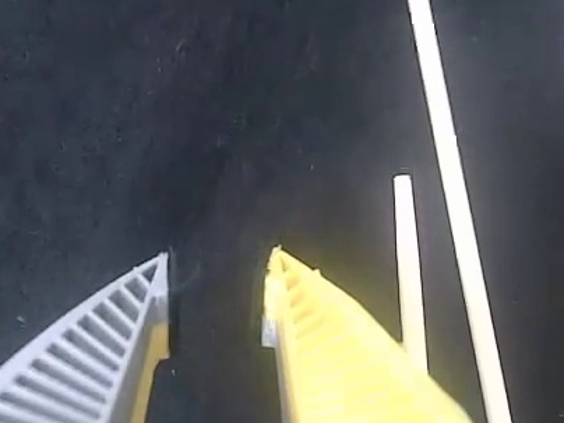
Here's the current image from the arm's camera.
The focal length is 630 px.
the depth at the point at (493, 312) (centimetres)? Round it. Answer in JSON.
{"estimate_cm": 17}
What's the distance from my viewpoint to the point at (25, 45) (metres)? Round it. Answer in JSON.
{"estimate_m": 0.17}
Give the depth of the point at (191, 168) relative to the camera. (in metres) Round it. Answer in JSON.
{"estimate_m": 0.17}
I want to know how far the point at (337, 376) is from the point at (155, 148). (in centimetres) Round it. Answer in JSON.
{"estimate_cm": 9}
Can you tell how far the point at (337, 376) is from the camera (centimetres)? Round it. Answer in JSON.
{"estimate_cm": 10}
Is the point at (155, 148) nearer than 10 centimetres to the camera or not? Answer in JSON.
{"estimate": false}
